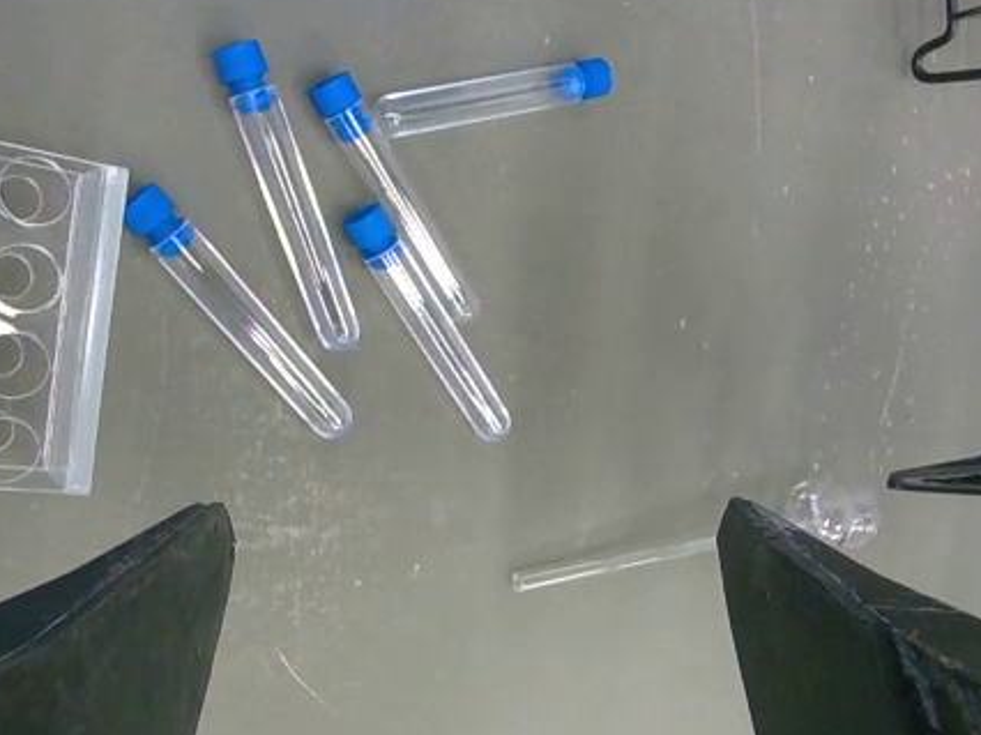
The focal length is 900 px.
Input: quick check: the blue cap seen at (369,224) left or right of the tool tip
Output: left
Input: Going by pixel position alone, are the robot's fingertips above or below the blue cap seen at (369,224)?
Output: In the shot, the robot's fingertips are below the blue cap seen at (369,224).
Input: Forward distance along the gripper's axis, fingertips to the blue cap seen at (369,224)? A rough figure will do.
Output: The blue cap seen at (369,224) is 5in ahead.
